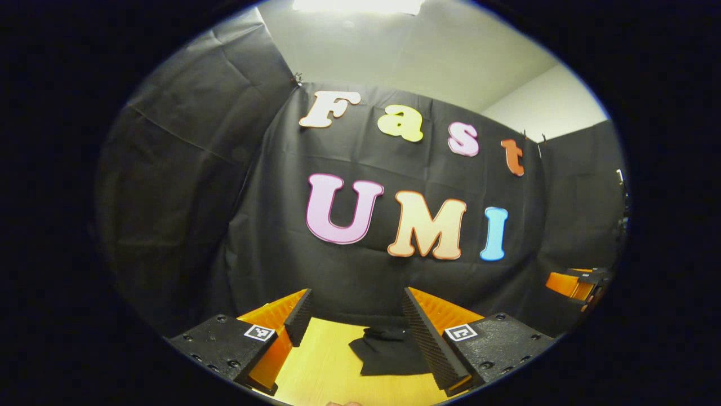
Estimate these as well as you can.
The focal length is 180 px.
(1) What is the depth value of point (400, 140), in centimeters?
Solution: 76.4cm from the camera.
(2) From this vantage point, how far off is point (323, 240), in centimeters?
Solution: Point (323, 240) sits about 67.7cm away.
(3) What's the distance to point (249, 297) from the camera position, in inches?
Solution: That's 25.1in.
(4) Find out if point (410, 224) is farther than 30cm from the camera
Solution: Yes
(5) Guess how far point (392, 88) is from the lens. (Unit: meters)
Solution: Roughly 0.856m from the viewpoint.
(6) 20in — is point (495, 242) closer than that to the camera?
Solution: No
